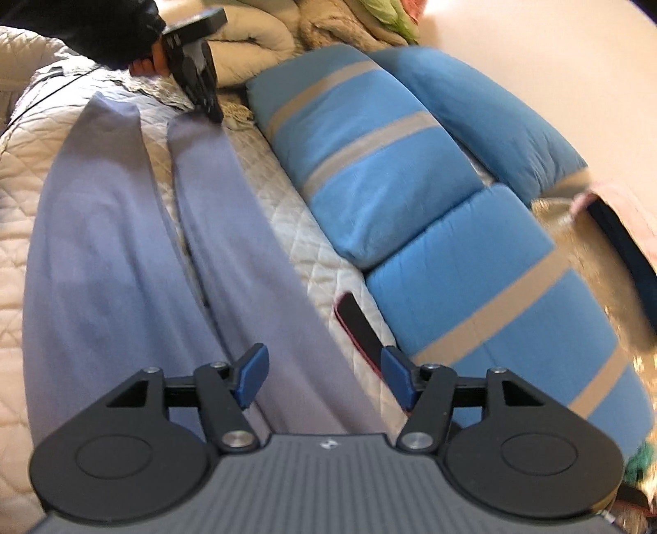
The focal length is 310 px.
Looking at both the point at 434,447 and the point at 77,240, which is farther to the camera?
the point at 77,240

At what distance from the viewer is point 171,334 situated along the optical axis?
0.213 meters

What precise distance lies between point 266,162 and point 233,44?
1.119 feet

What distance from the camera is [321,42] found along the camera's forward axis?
2.189 feet

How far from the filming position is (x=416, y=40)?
0.817m

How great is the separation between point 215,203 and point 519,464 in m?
0.361

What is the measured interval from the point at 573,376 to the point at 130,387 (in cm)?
51.0

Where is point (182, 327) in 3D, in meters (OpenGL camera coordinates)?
(-0.116, -0.040, -0.223)

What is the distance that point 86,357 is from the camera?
15.0cm

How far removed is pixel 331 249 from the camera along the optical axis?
51.6 cm

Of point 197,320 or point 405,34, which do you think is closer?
point 197,320

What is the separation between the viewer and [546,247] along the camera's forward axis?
40.7 centimetres

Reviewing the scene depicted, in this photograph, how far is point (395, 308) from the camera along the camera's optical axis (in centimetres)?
47.8

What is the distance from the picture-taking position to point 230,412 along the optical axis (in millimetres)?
66

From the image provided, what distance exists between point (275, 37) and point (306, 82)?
0.536 feet

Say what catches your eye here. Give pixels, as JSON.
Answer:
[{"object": "quilted bedspread", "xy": [304, 230]}]

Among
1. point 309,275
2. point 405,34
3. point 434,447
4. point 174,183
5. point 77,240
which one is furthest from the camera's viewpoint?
point 405,34

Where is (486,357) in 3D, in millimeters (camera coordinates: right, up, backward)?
(234, -116, -391)
